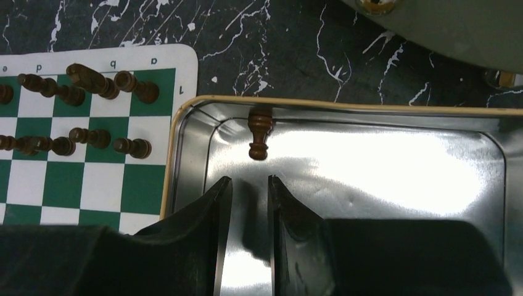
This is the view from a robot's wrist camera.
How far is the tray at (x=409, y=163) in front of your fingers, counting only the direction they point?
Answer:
0.6 inches
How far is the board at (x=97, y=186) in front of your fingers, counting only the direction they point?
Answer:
1.2 inches
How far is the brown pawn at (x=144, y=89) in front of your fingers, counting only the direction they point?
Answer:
3.1 inches
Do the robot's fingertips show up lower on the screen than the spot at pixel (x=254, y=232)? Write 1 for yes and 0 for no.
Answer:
0
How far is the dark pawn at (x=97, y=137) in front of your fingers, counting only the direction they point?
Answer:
2.2 inches
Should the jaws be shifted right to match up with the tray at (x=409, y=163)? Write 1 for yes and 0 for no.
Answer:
1
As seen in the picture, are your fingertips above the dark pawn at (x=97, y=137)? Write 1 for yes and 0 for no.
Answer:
0
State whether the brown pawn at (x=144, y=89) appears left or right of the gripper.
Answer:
left
